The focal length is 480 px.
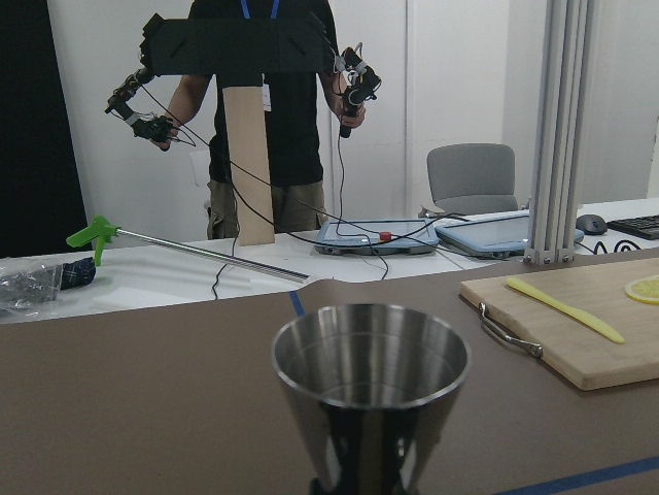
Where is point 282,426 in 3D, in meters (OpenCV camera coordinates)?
(-0.039, 0.145, 0.394)

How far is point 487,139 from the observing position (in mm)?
2759

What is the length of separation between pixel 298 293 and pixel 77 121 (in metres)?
2.13

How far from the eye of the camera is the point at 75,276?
0.99m

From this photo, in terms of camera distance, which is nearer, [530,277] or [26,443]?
[26,443]

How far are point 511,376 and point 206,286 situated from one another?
67.9 cm

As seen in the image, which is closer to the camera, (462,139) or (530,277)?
(530,277)

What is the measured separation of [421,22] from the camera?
2.50 m

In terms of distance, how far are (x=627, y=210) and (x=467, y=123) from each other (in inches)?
55.55

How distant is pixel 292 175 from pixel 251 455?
1215 mm

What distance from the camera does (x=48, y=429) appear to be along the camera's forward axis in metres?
0.40

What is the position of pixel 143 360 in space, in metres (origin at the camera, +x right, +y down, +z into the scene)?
(-0.196, 0.115, 0.503)

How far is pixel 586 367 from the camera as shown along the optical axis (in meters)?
0.42

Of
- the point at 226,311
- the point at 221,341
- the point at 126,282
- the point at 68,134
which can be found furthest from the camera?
the point at 68,134

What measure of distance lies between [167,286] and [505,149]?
184.8cm

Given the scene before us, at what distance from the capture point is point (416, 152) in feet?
8.81

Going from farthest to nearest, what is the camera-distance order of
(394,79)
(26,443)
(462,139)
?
(462,139), (394,79), (26,443)

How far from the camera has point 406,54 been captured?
99.74 inches

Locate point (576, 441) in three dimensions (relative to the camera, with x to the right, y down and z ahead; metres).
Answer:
(0.186, 0.145, 0.362)

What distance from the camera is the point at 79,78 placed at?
2.25 m

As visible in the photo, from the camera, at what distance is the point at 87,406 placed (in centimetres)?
42.9

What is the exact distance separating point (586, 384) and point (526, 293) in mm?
174

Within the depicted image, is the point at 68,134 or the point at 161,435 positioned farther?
the point at 68,134
